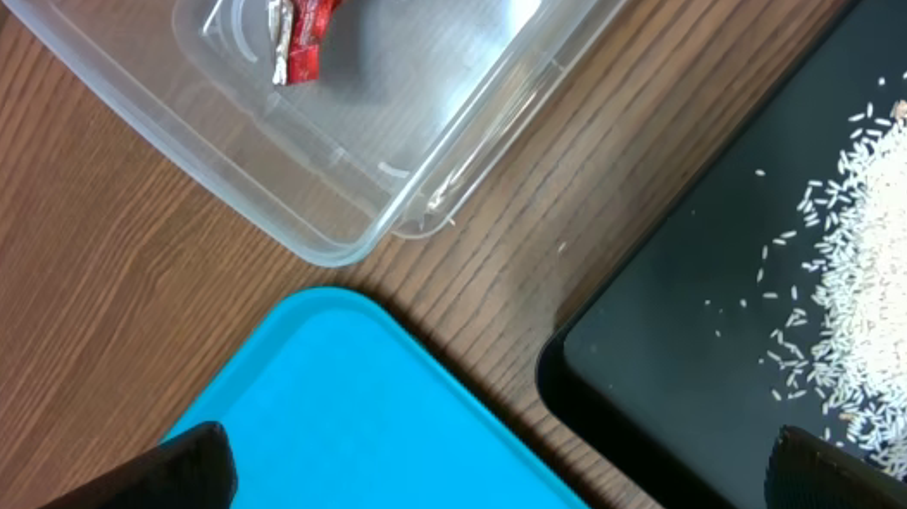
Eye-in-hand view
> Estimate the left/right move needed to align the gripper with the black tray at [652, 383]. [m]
0.079 m right
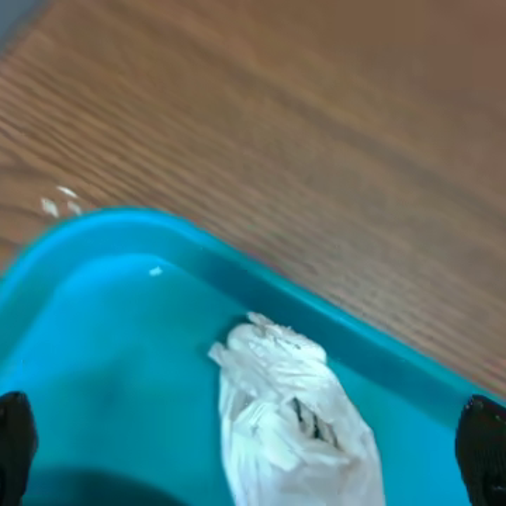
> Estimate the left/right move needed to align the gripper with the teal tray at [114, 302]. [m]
0.052 m left
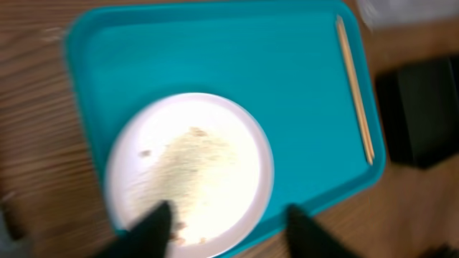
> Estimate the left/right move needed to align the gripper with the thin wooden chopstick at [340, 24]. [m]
0.181 m right
